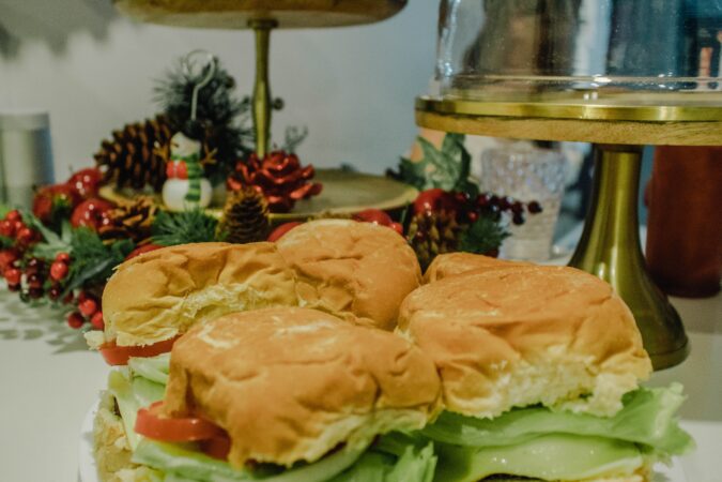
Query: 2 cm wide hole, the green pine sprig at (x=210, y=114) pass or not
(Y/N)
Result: N.
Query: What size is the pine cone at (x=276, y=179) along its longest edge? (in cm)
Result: ~5.4 cm.
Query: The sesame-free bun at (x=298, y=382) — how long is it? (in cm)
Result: ~9.9 cm.
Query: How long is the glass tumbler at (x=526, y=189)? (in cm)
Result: ~8.4 cm.
